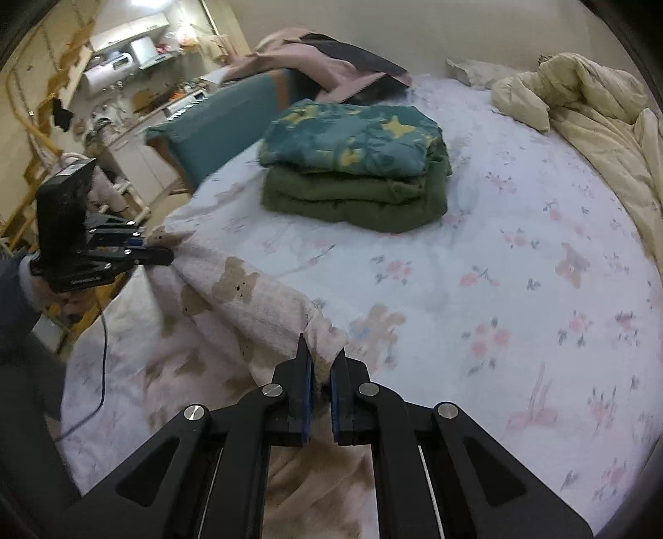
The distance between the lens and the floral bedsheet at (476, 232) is 272 mm.
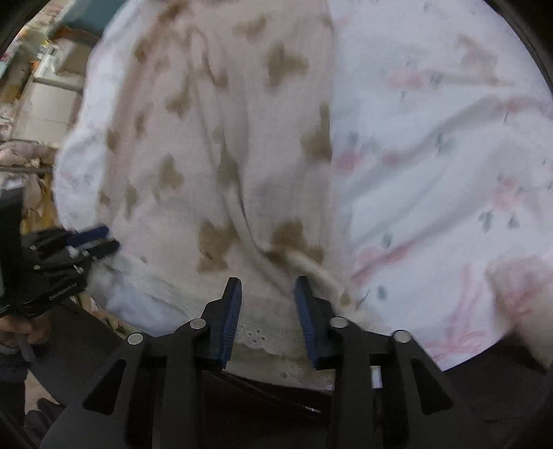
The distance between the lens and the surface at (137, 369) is 50 mm.
